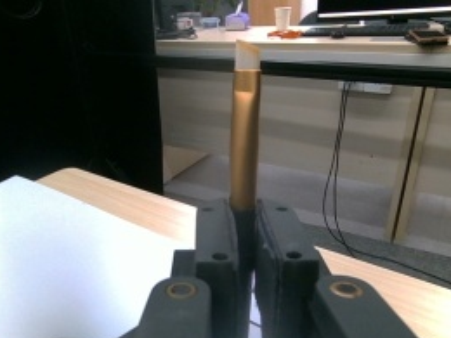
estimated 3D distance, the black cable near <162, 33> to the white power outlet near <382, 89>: 1114 mm
